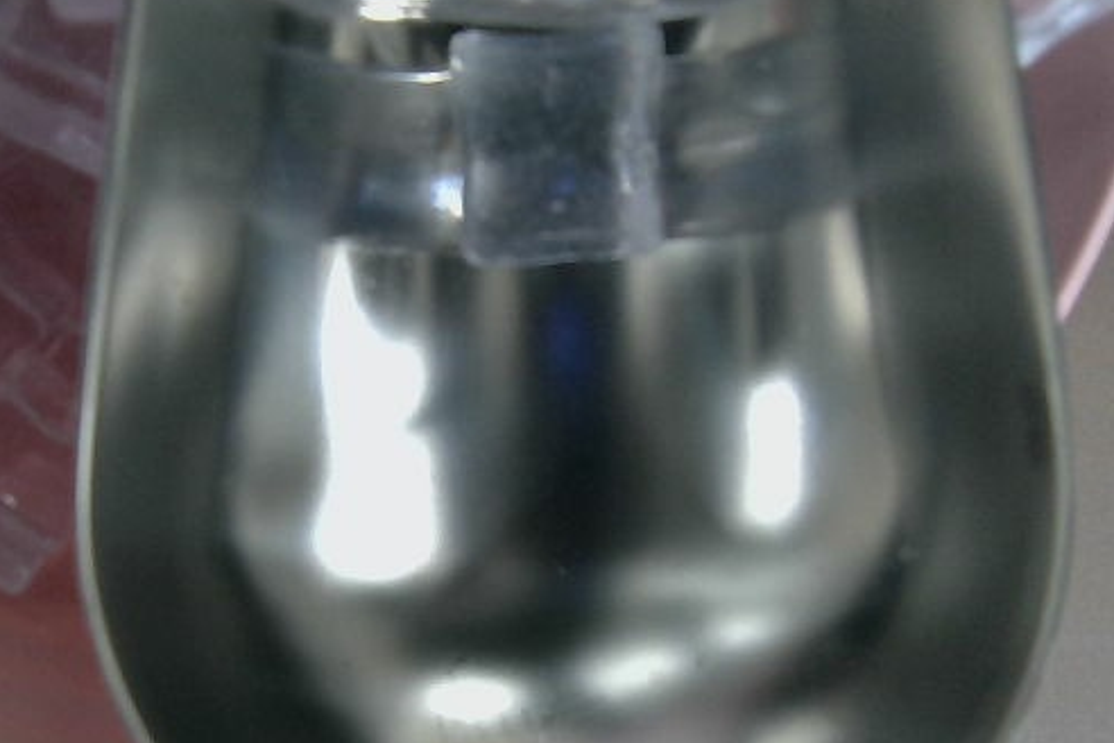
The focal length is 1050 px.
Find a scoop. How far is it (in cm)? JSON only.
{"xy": [573, 565], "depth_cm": 11.5}
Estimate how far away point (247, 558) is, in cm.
11.2
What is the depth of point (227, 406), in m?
0.111
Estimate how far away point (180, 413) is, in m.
0.109
